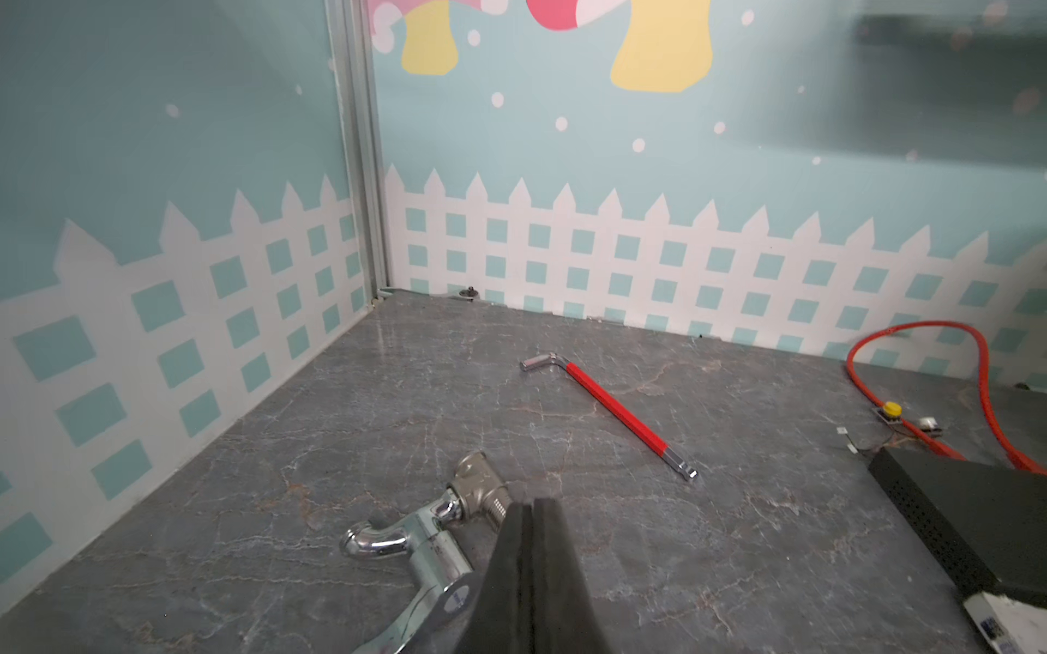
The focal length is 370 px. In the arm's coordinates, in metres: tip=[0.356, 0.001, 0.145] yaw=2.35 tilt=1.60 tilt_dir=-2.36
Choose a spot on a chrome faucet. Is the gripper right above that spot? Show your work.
Chrome faucet: pixel (419, 538)
Where the gripper would land: below the picture
Error right in the picture ≈ -0.055 m
Error up in the picture ≈ 0.075 m
Picture right, in the arm's axes = (cos(yaw), sin(yaw)) = (cos(2.35), sin(2.35)) = (-0.703, 0.711)
Picture up, in the arm's axes = (-sin(yaw), cos(yaw)) = (-0.711, -0.703)
Move = error right × picture right + error up × picture up = -0.055 × (-0.703, 0.711) + 0.075 × (-0.711, -0.703) = (-0.015, -0.092) m
Target = tip + move = (0.356, 0.001) + (-0.015, -0.092) = (0.341, -0.091) m
Distance to move = √((-0.015)² + (-0.092)²) = 0.093 m
Lined up (within 0.02 m)? 0.093 ≥ 0.02, so no
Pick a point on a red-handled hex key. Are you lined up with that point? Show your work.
Red-handled hex key: pixel (618, 410)
Where the gripper would land: below the picture
Error right in the picture ≈ 0.092 m
Error up in the picture ≈ 0.207 m
Picture right, in the arm's axes = (cos(yaw), sin(yaw)) = (cos(2.35), sin(2.35)) = (-0.703, 0.711)
Picture up, in the arm's axes = (-sin(yaw), cos(yaw)) = (-0.711, -0.703)
Move = error right × picture right + error up × picture up = 0.092 × (-0.703, 0.711) + 0.207 × (-0.711, -0.703) = (-0.212, -0.080) m
Target = tip + move = (0.356, 0.001) + (-0.212, -0.080) = (0.144, -0.079) m
Distance to move = √((-0.212)² + (-0.080)²) = 0.227 m
Lined up (within 0.02 m)? 0.227 ≥ 0.02, so no
